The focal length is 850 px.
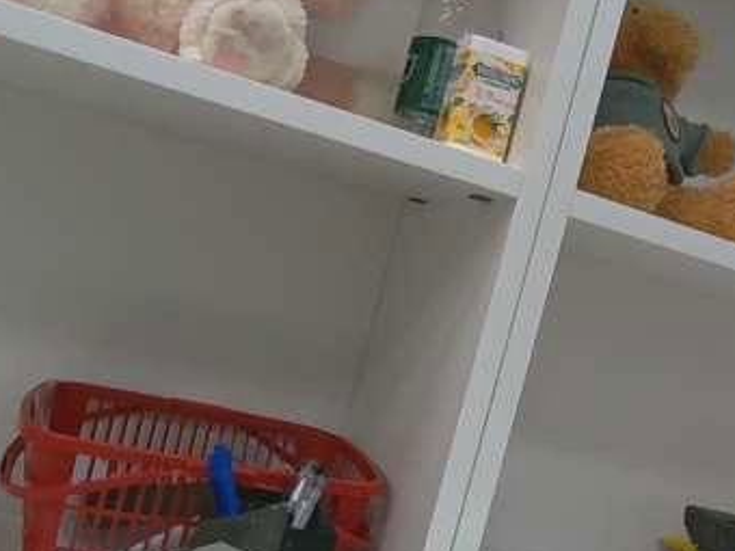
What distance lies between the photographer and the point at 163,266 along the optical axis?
0.71 m

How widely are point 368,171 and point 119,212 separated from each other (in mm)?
221

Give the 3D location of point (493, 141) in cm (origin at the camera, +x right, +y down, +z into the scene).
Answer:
(8.3, -8.7, 55.3)

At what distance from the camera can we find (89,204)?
0.69 meters

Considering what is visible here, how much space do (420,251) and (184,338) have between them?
21.0 centimetres

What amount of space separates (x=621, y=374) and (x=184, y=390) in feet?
1.38

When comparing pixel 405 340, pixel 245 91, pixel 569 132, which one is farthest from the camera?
pixel 405 340

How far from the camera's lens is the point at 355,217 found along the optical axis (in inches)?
29.45

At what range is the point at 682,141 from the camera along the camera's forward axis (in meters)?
0.71

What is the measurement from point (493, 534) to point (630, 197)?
395mm

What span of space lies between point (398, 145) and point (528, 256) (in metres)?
0.11

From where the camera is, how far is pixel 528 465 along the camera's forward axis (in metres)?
0.81

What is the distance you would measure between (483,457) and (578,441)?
1.056 feet

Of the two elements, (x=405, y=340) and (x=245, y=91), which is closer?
(x=245, y=91)

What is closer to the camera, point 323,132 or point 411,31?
point 323,132

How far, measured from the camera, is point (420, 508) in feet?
1.80

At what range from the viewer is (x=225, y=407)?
0.73 metres

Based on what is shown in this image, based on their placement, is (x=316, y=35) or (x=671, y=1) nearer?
(x=316, y=35)

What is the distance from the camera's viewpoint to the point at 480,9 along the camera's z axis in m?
0.61

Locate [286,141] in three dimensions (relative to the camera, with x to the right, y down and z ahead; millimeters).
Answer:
(-51, -85, 555)

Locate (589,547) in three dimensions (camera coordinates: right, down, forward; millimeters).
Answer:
(227, 279, 835)

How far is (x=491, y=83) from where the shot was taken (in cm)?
55.1

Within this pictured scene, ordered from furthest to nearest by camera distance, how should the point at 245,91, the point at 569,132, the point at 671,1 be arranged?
the point at 671,1
the point at 569,132
the point at 245,91
